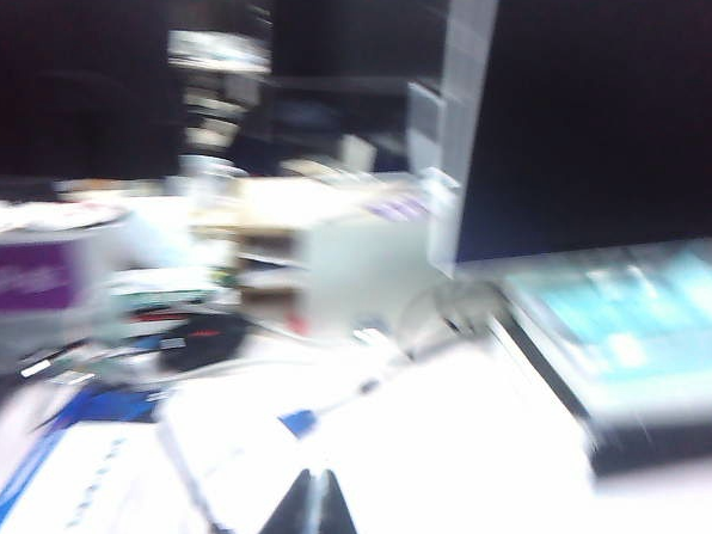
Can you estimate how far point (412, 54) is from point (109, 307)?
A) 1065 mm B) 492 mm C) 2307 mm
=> B
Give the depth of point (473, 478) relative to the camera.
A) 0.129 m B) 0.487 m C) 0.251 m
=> B
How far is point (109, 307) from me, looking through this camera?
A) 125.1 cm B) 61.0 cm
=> B
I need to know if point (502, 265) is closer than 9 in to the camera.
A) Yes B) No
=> B
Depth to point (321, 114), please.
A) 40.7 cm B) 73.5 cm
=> B
